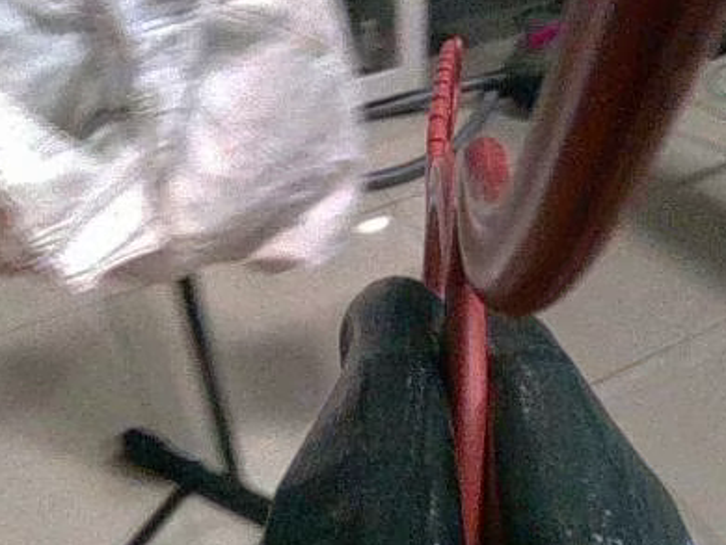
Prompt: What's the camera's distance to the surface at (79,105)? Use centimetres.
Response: 47.6

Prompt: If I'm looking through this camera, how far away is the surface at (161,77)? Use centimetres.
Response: 47.7

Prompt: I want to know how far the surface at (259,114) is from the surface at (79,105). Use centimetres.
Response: 11.8

